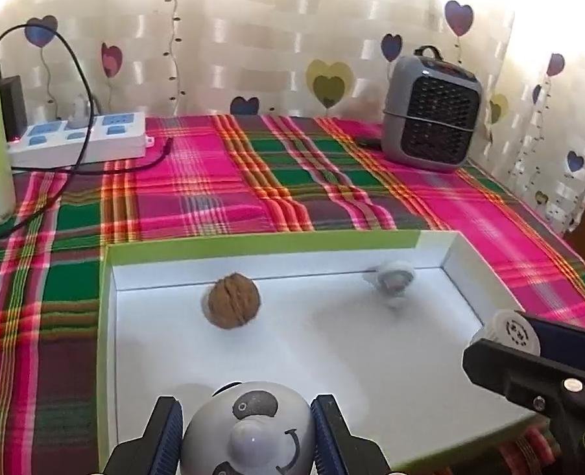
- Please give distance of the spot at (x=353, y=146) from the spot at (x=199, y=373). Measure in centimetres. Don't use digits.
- Thirty-seven centimetres.
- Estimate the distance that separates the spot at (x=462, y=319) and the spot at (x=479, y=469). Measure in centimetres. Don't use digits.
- Eleven centimetres.
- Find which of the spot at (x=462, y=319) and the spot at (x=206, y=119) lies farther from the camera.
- The spot at (x=206, y=119).
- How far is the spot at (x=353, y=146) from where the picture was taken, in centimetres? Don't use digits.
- Forty-eight centimetres.
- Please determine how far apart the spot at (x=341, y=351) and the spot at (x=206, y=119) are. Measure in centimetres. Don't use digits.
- Thirty-seven centimetres.
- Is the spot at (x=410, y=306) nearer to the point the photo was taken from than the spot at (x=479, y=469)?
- No.
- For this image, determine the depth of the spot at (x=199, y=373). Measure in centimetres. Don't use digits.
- Nineteen centimetres.
